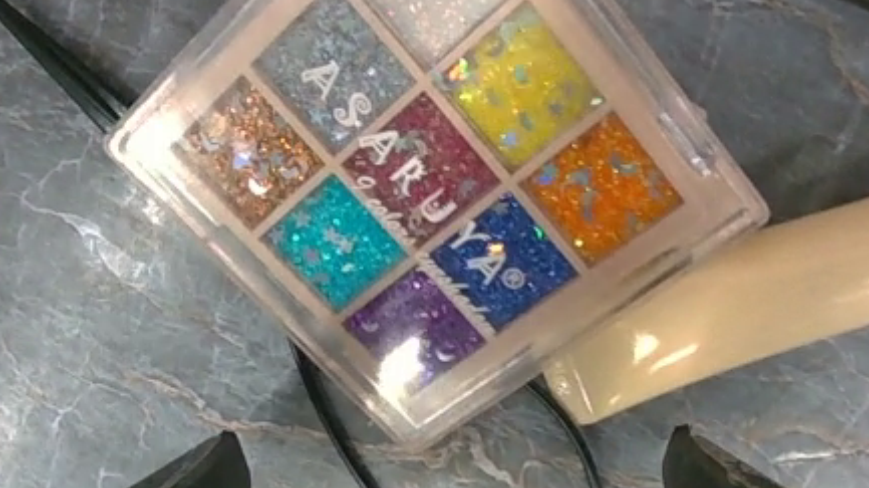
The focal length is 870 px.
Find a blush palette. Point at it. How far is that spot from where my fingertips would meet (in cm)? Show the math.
Where the fingertips would meet: pixel (453, 454), depth ≈ 15.0 cm
Blush palette: pixel (416, 137), depth ≈ 12.8 cm
Ahead = object depth − fingertip depth = 12.8 − 15.0 = -2.2 cm
Right of the fingertips ≈ -0.5 cm
Down from the fingertips ≈ -4.9 cm
Total distance = √(ahead² + right² + down²) = √((-2.2)² + (-0.5)² + (-4.9)²) = 5.4 cm
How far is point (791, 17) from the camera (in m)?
0.135
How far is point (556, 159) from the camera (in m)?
0.126
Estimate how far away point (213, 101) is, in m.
0.125
